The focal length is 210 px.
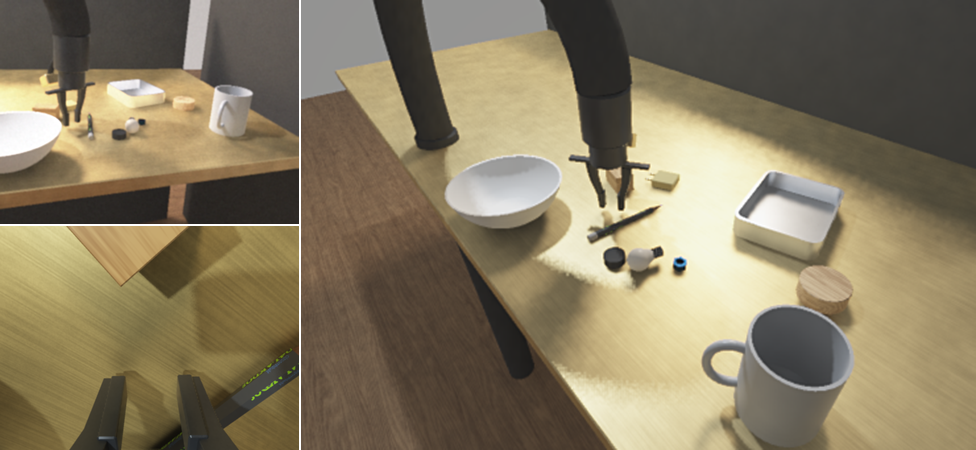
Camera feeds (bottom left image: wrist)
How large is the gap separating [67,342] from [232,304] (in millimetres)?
74

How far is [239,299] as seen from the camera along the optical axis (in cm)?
8.7

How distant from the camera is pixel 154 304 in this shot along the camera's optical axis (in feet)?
0.290

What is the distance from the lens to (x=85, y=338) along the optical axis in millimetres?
96

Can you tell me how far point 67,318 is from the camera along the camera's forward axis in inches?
3.61

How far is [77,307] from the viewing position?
0.294ft

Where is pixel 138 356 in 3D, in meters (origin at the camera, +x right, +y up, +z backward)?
(-0.005, -0.009, -0.100)

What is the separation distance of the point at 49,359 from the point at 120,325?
39 mm

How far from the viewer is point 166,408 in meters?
0.115

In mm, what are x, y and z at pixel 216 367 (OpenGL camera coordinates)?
(32, -14, -102)

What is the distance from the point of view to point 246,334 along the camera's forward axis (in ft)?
0.308

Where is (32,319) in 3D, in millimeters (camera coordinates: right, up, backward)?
(-51, 8, -92)

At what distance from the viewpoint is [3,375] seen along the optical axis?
106mm

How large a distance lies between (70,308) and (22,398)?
0.197 feet

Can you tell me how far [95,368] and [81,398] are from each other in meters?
0.022

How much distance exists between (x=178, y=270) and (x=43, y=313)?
5.8 cm

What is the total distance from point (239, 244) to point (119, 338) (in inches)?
2.37

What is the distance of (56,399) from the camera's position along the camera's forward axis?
0.113 meters
